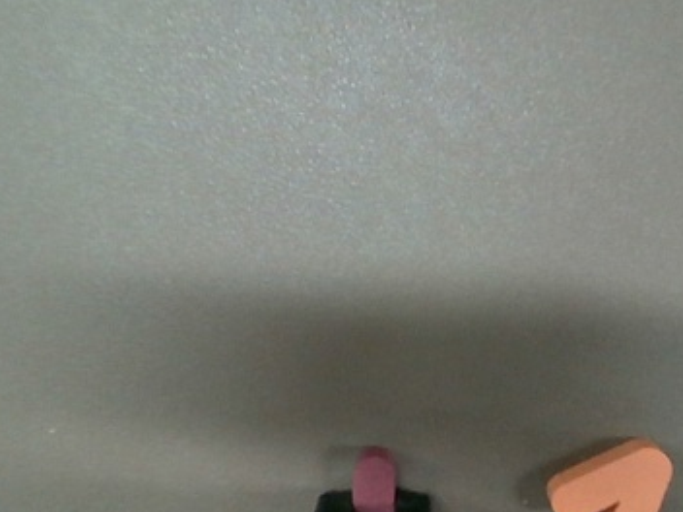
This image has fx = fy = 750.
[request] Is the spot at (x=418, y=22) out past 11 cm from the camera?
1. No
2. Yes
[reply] 2. Yes
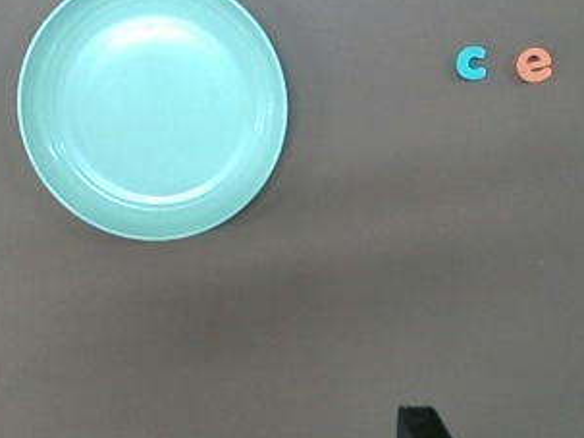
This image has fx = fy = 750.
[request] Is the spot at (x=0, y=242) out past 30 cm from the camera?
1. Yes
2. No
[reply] 1. Yes
